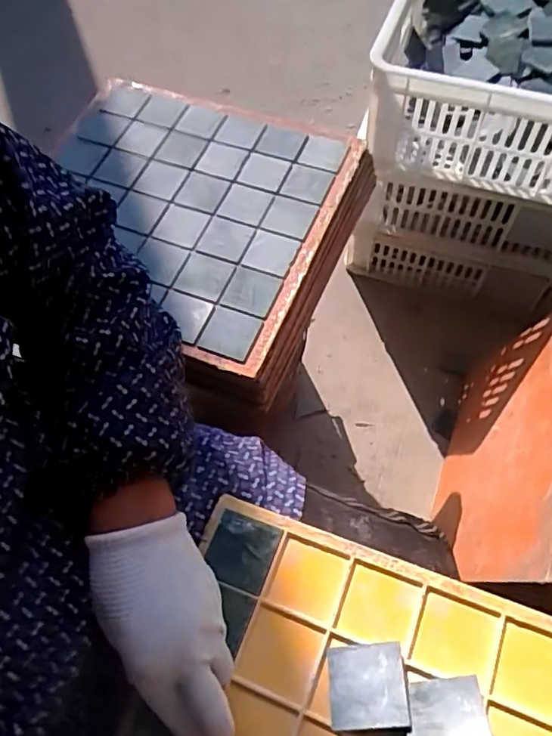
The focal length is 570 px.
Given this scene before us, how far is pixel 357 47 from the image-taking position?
3.661 feet

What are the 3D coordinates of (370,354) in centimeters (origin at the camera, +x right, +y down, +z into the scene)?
(17.0, -2.5, 103.2)

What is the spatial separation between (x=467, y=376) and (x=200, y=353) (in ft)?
1.930

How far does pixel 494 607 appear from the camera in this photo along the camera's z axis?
390 mm

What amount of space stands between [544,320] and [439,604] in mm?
501

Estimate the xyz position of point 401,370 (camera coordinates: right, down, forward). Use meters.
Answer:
(0.224, 0.005, 1.021)

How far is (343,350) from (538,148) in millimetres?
457

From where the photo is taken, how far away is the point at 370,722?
1.157 ft

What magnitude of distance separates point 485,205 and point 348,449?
43.7 cm

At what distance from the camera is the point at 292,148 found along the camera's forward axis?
2.072ft

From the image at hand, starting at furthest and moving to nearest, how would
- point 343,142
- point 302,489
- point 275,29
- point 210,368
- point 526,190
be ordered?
point 275,29
point 526,190
point 343,142
point 210,368
point 302,489

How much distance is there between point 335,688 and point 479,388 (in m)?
0.640

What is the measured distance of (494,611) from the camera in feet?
1.277

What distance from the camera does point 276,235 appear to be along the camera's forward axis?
59.6 cm

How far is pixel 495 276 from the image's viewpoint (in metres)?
0.948

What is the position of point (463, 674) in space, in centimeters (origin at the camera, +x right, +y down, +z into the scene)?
(12.2, 19.8, 37.0)

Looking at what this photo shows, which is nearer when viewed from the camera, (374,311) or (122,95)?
(122,95)

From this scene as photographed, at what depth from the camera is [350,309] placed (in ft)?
3.458

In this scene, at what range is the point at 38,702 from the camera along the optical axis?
0.336 m

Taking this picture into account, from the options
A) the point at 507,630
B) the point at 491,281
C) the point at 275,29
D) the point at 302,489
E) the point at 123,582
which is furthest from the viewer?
the point at 275,29

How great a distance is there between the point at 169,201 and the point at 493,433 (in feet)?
1.751

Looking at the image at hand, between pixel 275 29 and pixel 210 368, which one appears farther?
pixel 275 29

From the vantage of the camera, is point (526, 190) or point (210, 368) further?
point (526, 190)
